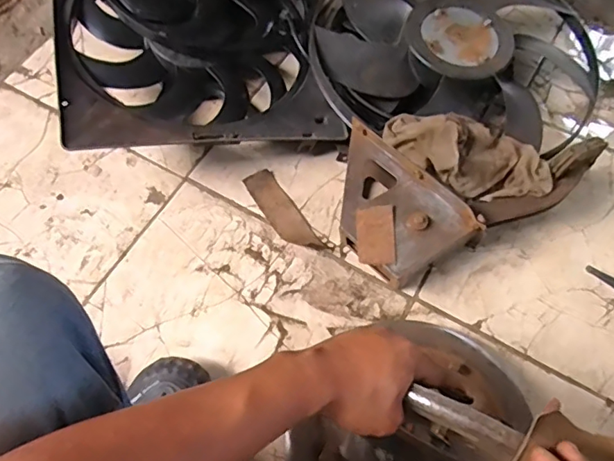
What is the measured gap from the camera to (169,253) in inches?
30.39

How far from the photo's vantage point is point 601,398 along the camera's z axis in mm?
685

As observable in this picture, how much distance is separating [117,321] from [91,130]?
0.27 meters

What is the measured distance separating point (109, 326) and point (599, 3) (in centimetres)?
100.4

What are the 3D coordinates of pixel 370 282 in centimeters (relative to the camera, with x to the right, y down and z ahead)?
(9.2, 7.5, 76.1)

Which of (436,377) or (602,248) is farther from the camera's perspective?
(602,248)

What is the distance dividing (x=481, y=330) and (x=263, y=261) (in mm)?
322

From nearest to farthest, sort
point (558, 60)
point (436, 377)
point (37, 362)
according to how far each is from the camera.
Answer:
point (37, 362) → point (436, 377) → point (558, 60)

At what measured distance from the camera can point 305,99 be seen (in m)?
0.86

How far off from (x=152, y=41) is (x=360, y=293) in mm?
493

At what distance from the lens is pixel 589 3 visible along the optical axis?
0.98 metres

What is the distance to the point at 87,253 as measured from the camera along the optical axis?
770 mm

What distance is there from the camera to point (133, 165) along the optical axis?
0.83 metres

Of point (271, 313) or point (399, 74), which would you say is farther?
point (399, 74)

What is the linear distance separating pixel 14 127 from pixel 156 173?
25.8cm

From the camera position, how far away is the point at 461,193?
2.420 feet

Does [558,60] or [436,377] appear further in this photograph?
[558,60]

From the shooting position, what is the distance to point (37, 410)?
278 mm

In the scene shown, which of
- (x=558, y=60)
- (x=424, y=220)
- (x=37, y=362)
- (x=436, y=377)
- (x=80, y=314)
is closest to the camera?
(x=37, y=362)

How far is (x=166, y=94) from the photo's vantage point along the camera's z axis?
2.686ft

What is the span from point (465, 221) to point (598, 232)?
0.772 feet

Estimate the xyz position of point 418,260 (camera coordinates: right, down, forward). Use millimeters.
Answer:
(152, 41, 720)

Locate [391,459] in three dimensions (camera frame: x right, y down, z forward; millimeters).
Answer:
(105, 285, 643)
